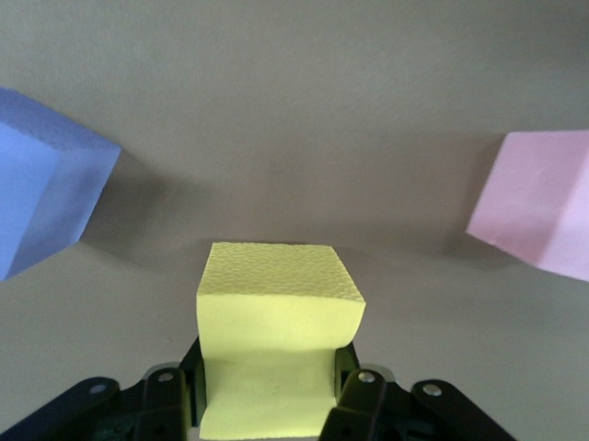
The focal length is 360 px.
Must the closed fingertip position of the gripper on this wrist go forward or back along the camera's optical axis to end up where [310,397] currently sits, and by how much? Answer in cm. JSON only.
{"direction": "back", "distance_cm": 3.3}

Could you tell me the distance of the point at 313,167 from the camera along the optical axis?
19.7 centimetres

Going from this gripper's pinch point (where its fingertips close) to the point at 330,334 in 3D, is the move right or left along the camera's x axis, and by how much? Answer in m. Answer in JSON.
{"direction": "right", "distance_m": 0.022}

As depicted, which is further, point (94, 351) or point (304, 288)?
point (94, 351)

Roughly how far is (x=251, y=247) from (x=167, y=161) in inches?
2.63

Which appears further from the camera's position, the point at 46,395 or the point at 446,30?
the point at 46,395

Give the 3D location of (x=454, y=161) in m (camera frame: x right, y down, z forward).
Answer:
(0.089, -0.036, 0.203)

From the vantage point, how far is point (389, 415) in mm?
105

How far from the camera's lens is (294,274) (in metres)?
0.143

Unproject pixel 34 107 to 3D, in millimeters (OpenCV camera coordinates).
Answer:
(-126, -56, 169)

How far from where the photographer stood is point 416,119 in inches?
7.69

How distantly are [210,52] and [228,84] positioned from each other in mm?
18

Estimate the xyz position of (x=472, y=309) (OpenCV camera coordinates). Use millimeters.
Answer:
(111, 54, 226)

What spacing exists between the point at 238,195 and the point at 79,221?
3.24 inches

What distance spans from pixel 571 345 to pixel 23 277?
34.6 centimetres

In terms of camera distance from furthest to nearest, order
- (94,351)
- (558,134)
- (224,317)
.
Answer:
1. (94,351)
2. (558,134)
3. (224,317)

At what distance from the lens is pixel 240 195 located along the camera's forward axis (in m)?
0.198

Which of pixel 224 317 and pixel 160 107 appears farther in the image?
pixel 160 107

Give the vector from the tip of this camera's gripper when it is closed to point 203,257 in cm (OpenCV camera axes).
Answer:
(-4.3, -4.3, 4.0)

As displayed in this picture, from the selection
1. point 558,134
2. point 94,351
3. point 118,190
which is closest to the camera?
point 558,134

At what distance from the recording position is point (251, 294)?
0.396ft

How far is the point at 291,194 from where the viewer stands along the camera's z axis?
0.200 meters

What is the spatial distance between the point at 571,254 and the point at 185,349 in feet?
0.684

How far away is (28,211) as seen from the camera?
5.31 inches

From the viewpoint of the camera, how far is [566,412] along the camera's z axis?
25.0 centimetres

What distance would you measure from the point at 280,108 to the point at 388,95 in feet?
0.193

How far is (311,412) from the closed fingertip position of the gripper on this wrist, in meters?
0.036
